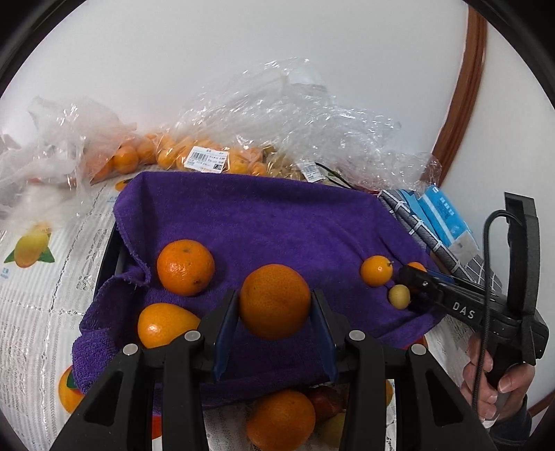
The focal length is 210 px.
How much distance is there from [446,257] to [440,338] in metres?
0.115

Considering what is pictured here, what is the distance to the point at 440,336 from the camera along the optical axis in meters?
0.175

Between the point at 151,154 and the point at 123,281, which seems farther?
the point at 151,154

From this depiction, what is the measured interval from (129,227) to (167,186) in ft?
0.243

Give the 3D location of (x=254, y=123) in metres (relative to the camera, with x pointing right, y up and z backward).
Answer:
(-0.032, 0.193, -0.313)

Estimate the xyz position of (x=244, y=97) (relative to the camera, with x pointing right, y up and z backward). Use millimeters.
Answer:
(-51, 244, -302)

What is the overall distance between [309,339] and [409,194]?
35.6cm

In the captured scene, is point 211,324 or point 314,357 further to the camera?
point 314,357

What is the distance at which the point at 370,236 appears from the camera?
0.836 feet

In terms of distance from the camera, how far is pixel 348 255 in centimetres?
22.5

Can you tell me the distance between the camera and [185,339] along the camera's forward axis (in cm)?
7.4

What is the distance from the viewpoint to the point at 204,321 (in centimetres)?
8.9

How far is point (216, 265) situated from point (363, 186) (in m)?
0.293

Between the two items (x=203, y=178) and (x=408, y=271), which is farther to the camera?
(x=203, y=178)

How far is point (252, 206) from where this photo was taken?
24.4 cm

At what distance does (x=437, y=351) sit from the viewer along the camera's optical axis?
159mm

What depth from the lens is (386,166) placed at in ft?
1.364
